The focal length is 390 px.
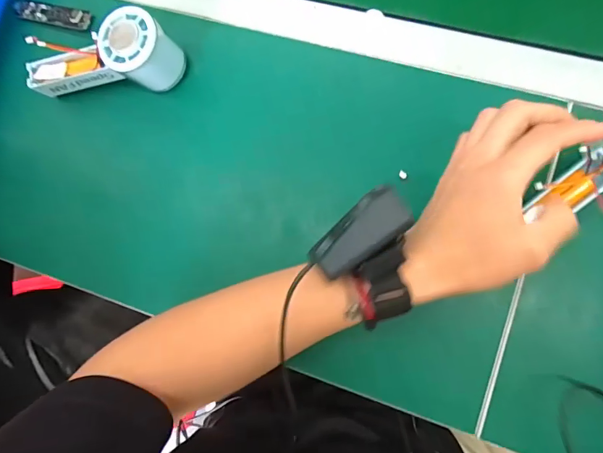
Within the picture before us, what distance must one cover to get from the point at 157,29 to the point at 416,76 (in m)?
0.235

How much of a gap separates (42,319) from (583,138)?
60.8 centimetres

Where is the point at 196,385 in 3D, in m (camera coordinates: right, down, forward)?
(-0.067, 0.102, 0.254)

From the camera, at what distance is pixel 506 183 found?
0.233 meters

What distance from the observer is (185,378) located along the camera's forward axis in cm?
25.5

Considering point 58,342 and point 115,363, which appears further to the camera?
point 58,342

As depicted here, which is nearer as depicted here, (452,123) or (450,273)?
(450,273)

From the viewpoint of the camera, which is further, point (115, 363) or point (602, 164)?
point (602, 164)

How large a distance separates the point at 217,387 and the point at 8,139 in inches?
14.32

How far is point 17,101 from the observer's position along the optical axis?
1.380ft

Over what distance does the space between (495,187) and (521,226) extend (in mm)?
29

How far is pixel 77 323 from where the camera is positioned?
0.516 m

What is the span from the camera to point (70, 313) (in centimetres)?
52.1

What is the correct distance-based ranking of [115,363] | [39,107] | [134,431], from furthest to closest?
[39,107] > [115,363] > [134,431]

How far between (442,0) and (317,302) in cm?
104.3

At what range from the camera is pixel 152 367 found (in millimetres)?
262

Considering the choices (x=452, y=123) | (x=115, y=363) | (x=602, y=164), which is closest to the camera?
(x=115, y=363)

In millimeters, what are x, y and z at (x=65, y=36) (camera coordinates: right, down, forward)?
(-251, -202, 412)

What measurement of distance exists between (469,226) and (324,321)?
114 millimetres

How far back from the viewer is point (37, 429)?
0.220 metres

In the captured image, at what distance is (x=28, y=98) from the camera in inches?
16.64

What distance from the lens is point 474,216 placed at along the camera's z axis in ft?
0.788

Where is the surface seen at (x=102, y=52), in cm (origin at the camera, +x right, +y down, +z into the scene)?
(-17.7, -15.5, 34.5)
